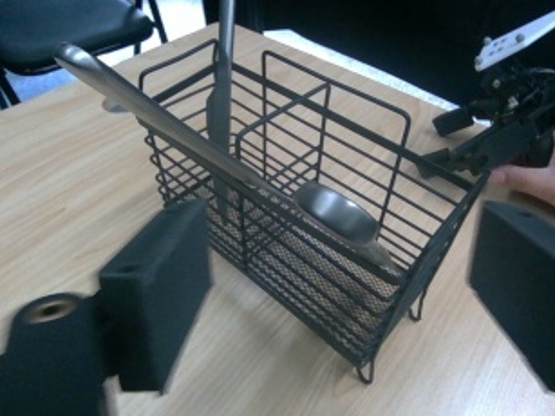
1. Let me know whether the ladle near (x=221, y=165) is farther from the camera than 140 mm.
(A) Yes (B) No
(A)
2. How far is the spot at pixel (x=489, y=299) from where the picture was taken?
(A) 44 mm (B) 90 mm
(B)
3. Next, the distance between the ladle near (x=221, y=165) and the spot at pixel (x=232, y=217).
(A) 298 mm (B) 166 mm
(B)
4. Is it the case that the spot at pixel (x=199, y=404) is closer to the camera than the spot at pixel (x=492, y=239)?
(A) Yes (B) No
(B)
